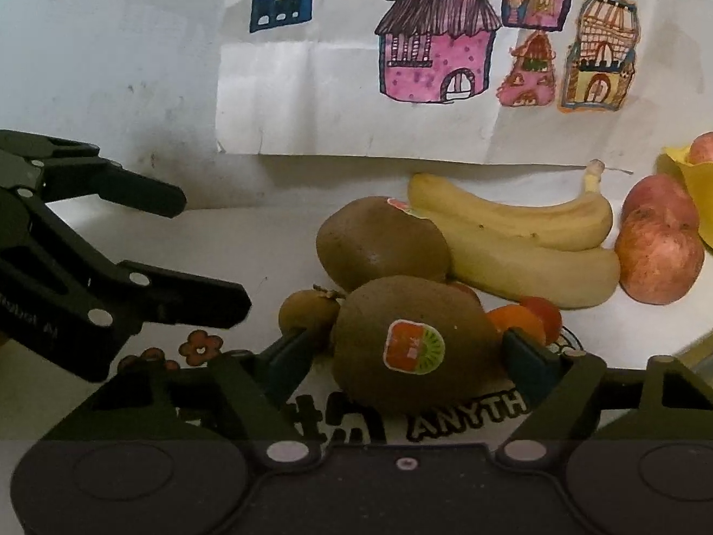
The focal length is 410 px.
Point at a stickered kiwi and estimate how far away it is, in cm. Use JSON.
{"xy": [413, 342], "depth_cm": 14.0}
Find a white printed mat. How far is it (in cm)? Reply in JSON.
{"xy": [272, 243], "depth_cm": 24.2}
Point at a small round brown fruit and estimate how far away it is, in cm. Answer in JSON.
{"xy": [308, 311], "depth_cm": 17.3}
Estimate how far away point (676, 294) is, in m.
0.222
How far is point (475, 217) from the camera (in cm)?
24.8
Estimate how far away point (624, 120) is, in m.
0.320
